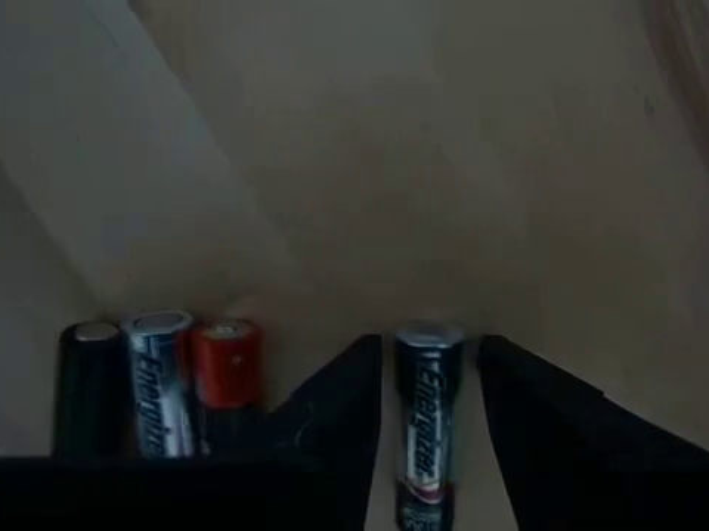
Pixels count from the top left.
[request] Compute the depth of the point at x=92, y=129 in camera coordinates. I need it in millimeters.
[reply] Approximately 101 millimeters.
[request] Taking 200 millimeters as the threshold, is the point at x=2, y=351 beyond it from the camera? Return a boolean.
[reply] False
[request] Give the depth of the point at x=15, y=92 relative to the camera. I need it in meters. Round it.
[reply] Approximately 0.10 meters.
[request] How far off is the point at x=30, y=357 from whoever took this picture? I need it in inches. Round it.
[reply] Approximately 5 inches.
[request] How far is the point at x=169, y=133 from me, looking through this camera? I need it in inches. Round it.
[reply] Approximately 4 inches.
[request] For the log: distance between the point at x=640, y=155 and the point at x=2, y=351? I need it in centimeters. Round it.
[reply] Approximately 15 centimeters.
